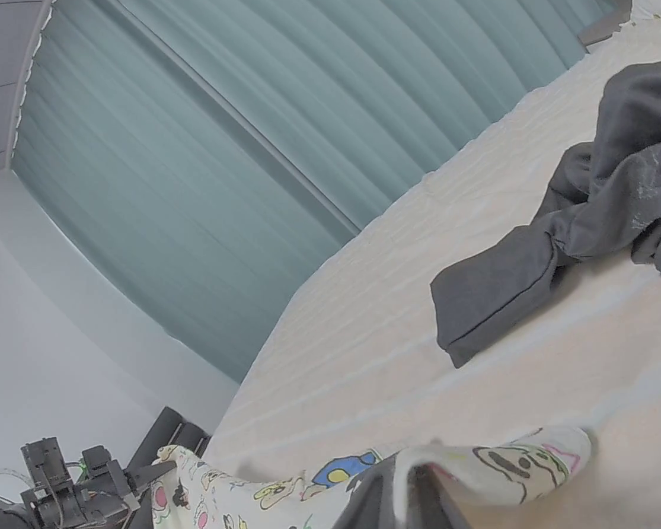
Prompt: With the spot at x=379, y=361 as zero, what's the depth of the spot at x=319, y=138? Use millimeters. No need to be exact. Reply in plain English.
Response: The spot at x=319, y=138 sits deeper in the scene than the spot at x=379, y=361, by 986 millimeters.

Prompt: Kindly provide the distance between the spot at x=516, y=171 and the spot at x=388, y=79. Use millimeters. No need to be exact. Reply in plain English.
Response: The estimated distance from the spot at x=388, y=79 to the spot at x=516, y=171 is 938 millimeters.

Prompt: From this vantage point, how far off is the spot at x=403, y=414? Use millimeters. No need to be exact. Reply in plain English.
Response: The depth of the spot at x=403, y=414 is 247 millimeters.

